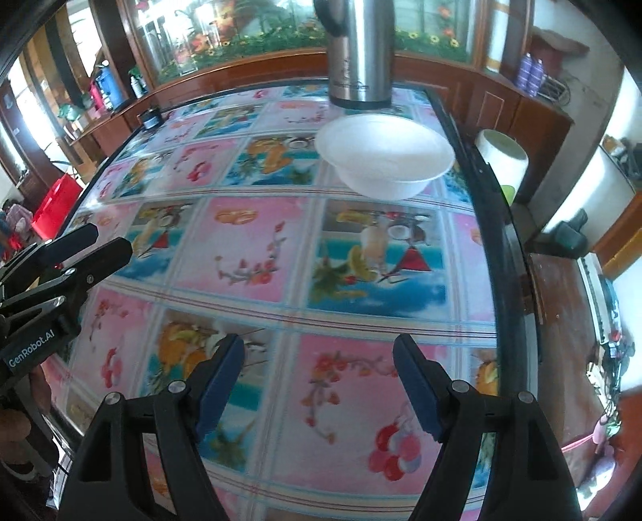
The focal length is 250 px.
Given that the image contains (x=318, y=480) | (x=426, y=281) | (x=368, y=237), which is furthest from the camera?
(x=368, y=237)

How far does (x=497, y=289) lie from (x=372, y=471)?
7.62 inches

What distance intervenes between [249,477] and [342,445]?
0.254 ft

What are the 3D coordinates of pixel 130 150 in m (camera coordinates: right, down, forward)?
(-0.478, -0.310, 0.435)

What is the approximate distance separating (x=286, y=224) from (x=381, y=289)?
0.116 m

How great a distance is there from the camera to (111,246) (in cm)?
10.6

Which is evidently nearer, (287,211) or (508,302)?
(508,302)

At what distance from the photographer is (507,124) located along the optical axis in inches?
30.57

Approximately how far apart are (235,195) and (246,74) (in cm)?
112.5

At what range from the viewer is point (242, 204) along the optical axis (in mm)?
272

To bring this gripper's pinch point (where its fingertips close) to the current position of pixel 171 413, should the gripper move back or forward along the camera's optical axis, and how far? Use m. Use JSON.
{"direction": "back", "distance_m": 0.072}

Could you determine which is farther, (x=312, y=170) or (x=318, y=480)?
(x=312, y=170)

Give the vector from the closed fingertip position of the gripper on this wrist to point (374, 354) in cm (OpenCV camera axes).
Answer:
(4.2, 2.7, 5.2)

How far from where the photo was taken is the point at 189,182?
1.013 ft

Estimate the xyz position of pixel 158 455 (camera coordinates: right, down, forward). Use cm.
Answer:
(-14.3, 16.4, 13.9)

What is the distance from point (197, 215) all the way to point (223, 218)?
4.1cm

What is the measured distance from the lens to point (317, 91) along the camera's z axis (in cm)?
42.8

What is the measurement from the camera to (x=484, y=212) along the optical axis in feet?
0.771

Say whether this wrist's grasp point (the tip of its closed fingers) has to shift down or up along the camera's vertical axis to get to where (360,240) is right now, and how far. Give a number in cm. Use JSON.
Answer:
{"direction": "up", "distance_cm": 6.6}

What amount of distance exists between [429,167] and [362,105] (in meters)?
0.220

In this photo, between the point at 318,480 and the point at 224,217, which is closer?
the point at 318,480

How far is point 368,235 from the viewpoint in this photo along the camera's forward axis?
0.772 feet

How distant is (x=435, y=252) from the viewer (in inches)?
8.65

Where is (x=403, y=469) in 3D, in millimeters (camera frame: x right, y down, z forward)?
(62, 145, 131)

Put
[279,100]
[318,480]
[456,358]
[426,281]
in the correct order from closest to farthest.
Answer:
[318,480] → [456,358] → [426,281] → [279,100]

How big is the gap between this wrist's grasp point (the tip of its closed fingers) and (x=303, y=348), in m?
0.065

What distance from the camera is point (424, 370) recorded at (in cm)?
8.2
